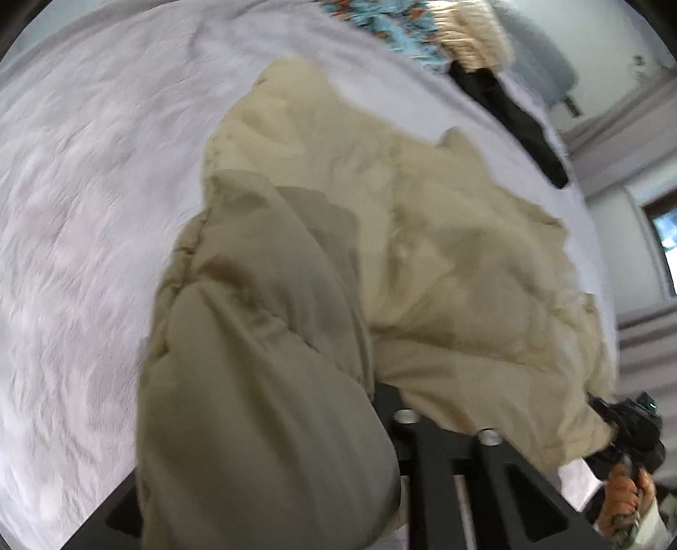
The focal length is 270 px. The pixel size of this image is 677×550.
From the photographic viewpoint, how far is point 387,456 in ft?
0.20

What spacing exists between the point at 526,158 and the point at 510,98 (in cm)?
20.0

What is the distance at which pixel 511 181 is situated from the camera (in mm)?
411

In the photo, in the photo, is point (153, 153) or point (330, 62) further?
point (330, 62)

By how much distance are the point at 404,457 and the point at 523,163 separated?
0.69 m

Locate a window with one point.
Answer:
(671, 239)

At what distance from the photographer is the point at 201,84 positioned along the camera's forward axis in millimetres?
198

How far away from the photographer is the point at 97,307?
0.345 feet

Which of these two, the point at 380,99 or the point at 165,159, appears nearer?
the point at 165,159

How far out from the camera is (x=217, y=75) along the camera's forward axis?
20.9cm

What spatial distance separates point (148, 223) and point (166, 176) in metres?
0.04

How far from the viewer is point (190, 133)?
0.575 ft

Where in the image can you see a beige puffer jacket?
(423, 239)

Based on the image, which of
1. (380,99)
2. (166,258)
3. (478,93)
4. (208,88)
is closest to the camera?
(166,258)

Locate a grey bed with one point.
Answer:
(67, 213)

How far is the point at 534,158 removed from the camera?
23.33 inches

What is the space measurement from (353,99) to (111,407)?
35.5 centimetres

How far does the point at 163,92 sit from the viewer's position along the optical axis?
176 mm

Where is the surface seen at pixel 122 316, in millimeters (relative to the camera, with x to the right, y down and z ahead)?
(-114, 20, 112)

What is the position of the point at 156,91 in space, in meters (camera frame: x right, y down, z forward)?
(-0.168, -0.176, 0.172)

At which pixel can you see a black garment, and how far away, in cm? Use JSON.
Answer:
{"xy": [512, 110], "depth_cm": 53.2}
